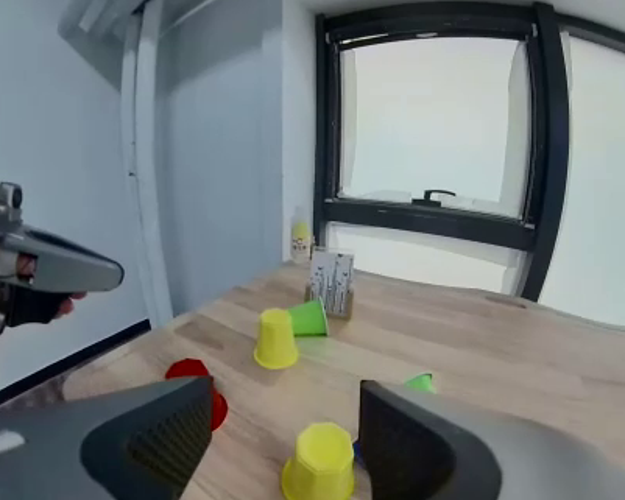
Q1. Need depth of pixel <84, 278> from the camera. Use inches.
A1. 4.8 inches

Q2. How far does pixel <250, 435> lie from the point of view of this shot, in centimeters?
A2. 22.1 centimeters

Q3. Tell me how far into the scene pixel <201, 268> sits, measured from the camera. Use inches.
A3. 45.9 inches

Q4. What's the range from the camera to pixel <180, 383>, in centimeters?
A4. 7.0 centimeters

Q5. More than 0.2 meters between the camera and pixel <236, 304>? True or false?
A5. true

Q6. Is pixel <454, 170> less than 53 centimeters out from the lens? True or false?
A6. false

